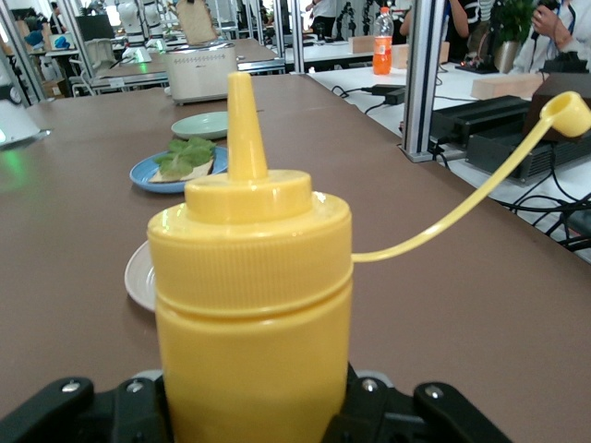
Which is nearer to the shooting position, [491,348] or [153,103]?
[491,348]

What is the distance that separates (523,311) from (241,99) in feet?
1.185

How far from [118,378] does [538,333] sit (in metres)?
0.376

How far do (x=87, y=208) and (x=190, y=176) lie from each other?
182 mm

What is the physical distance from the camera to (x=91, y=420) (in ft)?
0.321

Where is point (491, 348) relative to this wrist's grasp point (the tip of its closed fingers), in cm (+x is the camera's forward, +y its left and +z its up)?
(14.6, -18.0, -5.0)

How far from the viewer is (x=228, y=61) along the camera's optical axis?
4.039 feet

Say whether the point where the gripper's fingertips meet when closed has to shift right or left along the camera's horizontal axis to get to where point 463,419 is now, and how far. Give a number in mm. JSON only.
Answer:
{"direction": "right", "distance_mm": 56}

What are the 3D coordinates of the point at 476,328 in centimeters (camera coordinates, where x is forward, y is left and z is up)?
(33.0, -16.6, -9.8)

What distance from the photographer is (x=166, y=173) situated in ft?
2.144

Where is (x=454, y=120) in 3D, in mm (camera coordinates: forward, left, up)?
(718, -317, 208)

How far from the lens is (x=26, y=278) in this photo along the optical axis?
1.468 ft

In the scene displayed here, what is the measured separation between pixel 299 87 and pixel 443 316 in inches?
48.96

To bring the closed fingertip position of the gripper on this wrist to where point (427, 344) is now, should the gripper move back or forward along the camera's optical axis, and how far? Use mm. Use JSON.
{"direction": "forward", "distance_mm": 154}

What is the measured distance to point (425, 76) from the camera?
63.0 centimetres

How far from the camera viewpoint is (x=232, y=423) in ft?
0.295

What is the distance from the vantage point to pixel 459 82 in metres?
1.291

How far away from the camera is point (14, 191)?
0.698m

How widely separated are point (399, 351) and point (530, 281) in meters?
0.178

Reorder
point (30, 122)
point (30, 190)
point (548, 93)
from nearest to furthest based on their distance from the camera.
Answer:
point (548, 93) < point (30, 190) < point (30, 122)

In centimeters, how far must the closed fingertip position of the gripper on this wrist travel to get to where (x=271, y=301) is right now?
9.3

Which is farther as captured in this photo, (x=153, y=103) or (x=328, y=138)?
(x=153, y=103)

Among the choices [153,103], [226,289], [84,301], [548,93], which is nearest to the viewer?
[226,289]

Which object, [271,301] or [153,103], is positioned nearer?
[271,301]

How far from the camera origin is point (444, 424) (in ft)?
0.308

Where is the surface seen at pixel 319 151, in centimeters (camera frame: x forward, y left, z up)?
(76.0, -4.5, 15.1)
